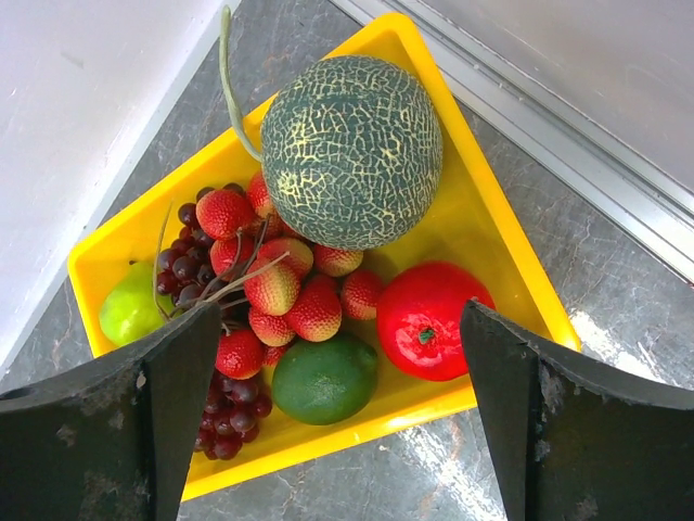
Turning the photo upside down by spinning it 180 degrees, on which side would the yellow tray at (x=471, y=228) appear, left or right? Left
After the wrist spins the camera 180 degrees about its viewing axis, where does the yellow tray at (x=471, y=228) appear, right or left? Left
